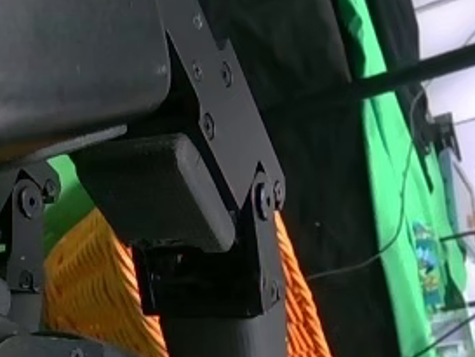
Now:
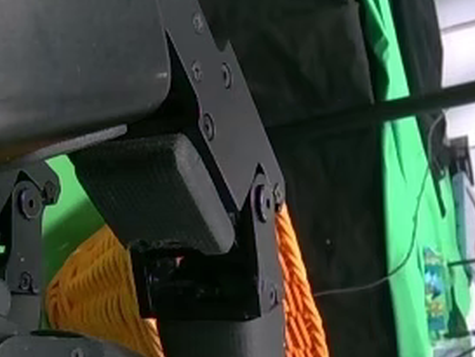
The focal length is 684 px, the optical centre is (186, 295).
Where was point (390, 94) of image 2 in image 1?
[368, 72]
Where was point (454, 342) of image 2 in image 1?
[451, 314]
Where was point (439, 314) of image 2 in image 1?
[434, 288]
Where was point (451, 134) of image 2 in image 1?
[434, 112]
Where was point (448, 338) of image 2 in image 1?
[444, 311]
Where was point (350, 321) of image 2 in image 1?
[346, 301]
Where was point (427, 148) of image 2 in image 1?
[409, 124]
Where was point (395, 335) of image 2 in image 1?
[392, 311]
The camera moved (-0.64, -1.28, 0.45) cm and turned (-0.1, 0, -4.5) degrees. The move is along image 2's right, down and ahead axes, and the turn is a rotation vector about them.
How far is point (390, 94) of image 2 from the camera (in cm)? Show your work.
In image 1: (368, 72)
Lens distortion: small
With the camera's turn undone = (368, 72) rotated by (0.1, 0, 4.5) degrees = (385, 86)
Disparity in y = 86 - 94 = -8 px, too small to triangulate
Depth by eye ≈ 87.3 cm
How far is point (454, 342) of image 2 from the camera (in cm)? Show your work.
In image 1: (451, 314)
Lens distortion: small
With the camera's turn undone = (451, 314) rotated by (0.1, 0, 4.5) degrees = (449, 334)
Disparity in y = 334 - 342 = -8 px, too small to triangulate
Depth by eye ≈ 100.8 cm
